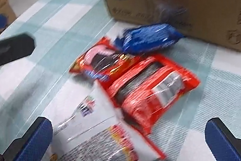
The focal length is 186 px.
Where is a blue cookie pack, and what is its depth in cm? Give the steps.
Location: (150, 38)
Opposite edges: (114, 44), (181, 33)
Size in the image = sqrt((181 - 114)^2 + (44 - 33)^2) = 68 px
Real size: about 7.3 cm
Depth = focal length * real size / size in the image = 186 * 7.3 / 68 = 20.0 cm
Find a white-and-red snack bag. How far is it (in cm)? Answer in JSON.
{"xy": [95, 149], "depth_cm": 11.2}
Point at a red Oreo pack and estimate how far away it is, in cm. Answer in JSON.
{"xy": [102, 64], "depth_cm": 18.9}
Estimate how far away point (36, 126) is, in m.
0.093
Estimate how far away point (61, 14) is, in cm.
34.5
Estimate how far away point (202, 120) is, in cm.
15.6
